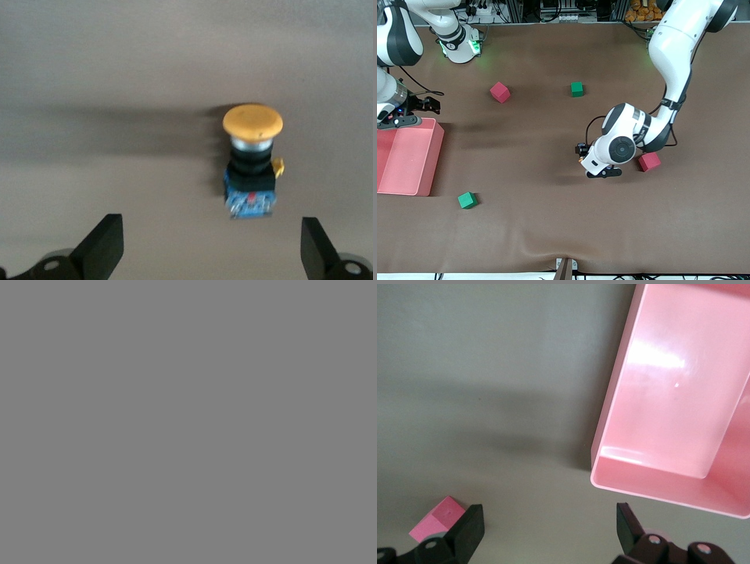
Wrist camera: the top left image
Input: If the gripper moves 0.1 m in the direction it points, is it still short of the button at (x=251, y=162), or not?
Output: no
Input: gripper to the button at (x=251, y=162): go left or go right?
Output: Right, I think.
